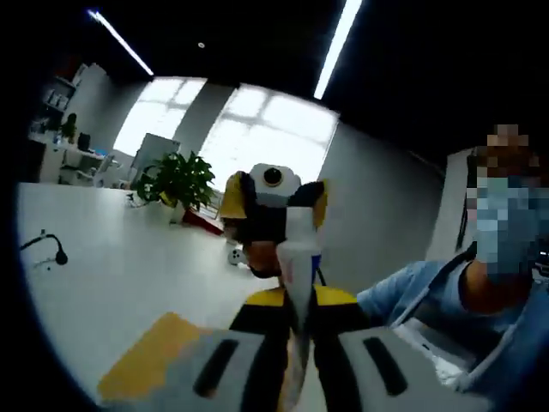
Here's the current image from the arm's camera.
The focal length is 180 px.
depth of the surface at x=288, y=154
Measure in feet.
8.1
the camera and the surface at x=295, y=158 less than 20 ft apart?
yes
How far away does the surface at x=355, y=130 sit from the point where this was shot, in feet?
8.0
